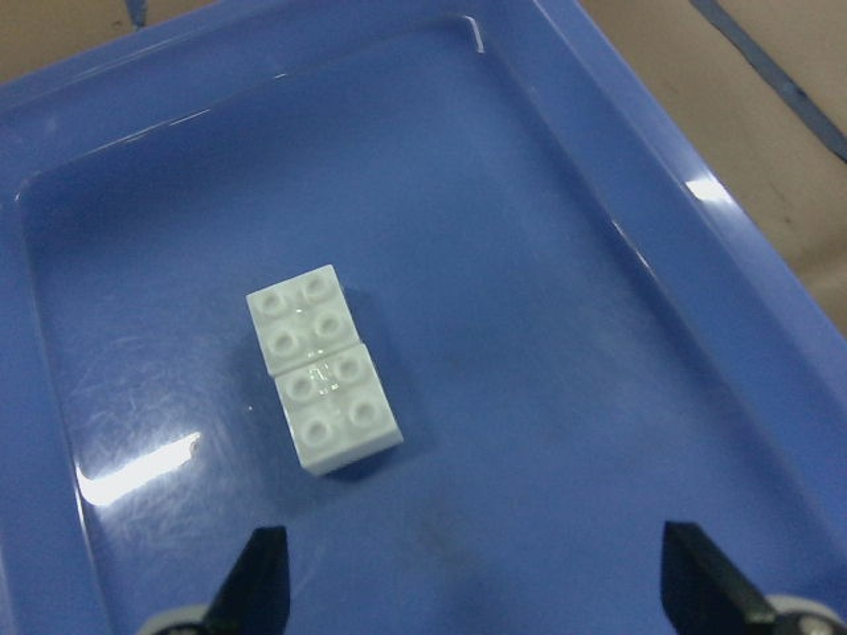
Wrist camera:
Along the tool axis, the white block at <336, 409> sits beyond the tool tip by 3.9 cm.
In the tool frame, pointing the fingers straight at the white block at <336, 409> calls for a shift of 4.0 cm left and 2.4 cm up.
